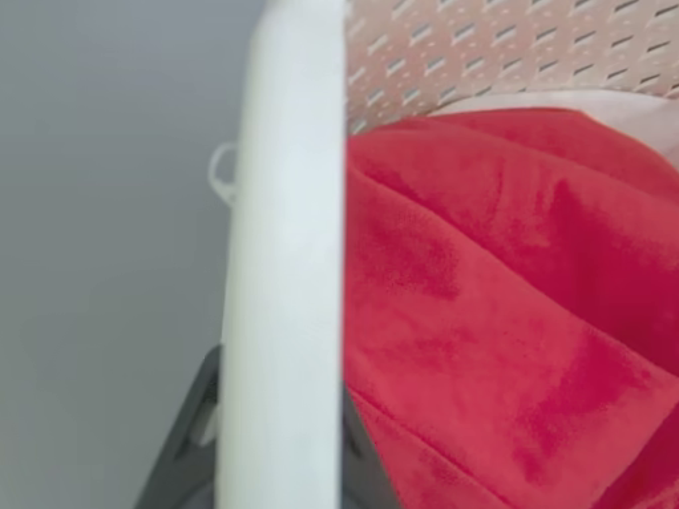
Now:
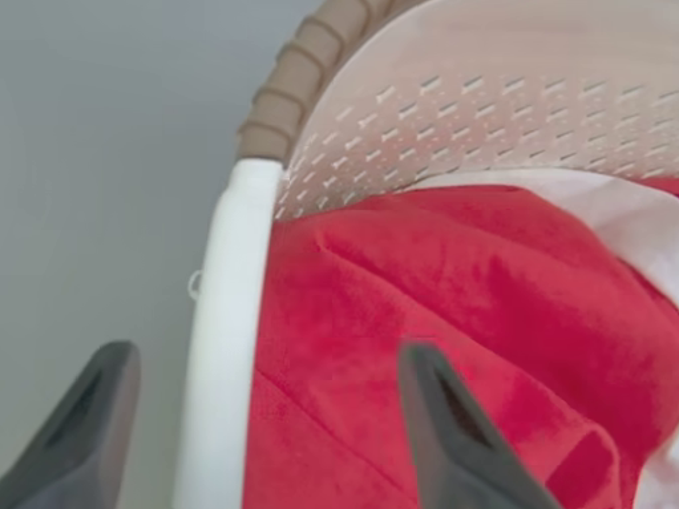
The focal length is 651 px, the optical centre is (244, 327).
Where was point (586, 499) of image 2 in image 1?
[678, 473]
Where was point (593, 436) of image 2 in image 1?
out of view
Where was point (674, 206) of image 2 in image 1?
out of view
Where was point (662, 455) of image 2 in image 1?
out of view
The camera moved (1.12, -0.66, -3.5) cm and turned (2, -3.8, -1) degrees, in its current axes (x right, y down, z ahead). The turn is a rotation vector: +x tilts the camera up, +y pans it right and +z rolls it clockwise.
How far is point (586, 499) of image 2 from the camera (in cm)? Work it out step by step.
In image 1: (678, 473)
Lens distortion: too large to triangulate
Estimated depth ≈ 15.4 cm
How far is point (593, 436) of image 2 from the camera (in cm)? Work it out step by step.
In image 1: out of view, so can't triangulate
Estimated depth ≈ 15.3 cm
